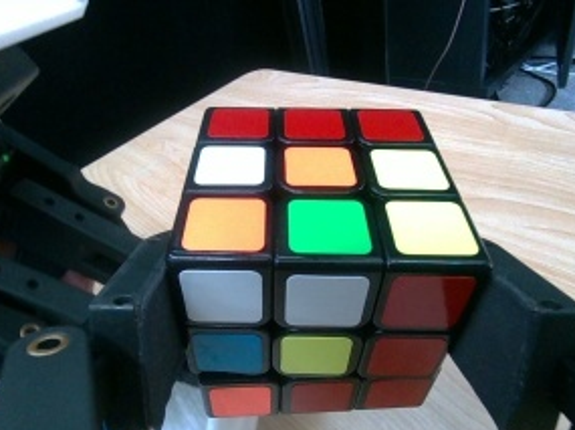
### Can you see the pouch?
nope

### Where in the image do you see a cube, and how far from the camera (in cm)?
[327, 263], 7 centimetres

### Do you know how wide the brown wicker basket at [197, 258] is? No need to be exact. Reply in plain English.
I don't see the brown wicker basket anywhere in the frame.

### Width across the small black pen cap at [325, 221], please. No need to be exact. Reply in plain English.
I can't spot any small black pen cap.

